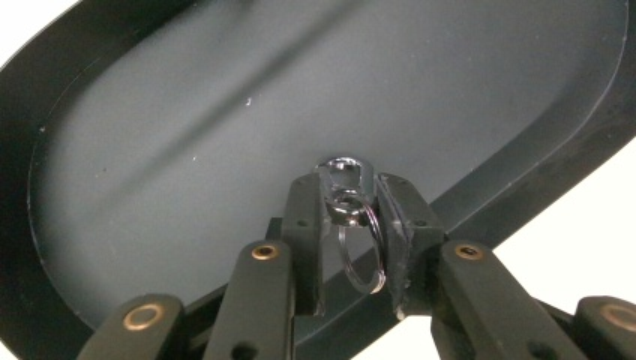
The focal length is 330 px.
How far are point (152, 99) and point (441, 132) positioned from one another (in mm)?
126

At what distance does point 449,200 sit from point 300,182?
80 mm

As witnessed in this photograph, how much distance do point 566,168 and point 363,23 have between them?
0.11 meters

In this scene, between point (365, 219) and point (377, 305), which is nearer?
point (365, 219)

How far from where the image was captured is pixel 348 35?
140mm

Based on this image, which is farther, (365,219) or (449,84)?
(449,84)

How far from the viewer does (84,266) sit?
0.453ft

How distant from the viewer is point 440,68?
0.14 meters

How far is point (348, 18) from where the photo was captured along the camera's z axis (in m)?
0.14

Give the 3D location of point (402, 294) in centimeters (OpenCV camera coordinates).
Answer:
(2.1, 2.9, 8.2)

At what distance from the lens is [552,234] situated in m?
0.16

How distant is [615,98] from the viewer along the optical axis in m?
0.15

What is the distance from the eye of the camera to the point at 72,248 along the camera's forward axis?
137 mm

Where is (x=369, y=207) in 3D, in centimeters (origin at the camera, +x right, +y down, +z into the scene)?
(1.6, 0.9, 10.3)

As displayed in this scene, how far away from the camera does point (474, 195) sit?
0.492 feet

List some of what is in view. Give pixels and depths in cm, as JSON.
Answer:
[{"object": "swivel clasp", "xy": [345, 201], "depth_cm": 10.4}]

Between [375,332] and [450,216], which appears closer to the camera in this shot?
[375,332]

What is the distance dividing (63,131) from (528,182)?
20.2 cm
